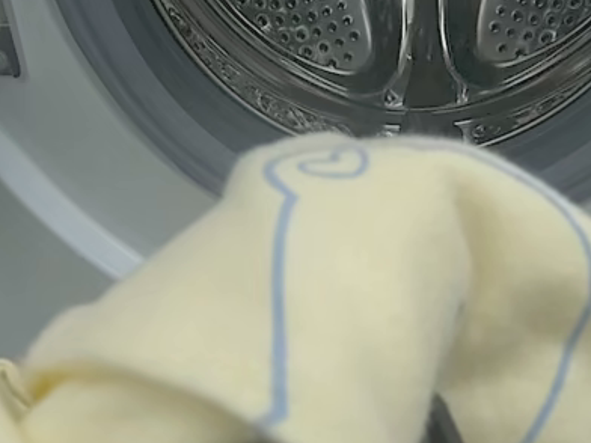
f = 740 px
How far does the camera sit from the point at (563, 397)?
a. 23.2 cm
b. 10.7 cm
b
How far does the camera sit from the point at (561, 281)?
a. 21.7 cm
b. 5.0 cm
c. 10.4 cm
c
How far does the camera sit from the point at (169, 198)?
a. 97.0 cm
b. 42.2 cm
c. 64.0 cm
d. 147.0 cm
b
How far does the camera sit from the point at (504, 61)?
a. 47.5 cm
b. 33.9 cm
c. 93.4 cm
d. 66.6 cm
d
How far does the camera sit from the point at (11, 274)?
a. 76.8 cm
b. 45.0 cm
b
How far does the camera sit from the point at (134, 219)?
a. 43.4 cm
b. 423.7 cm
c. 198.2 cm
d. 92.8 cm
a
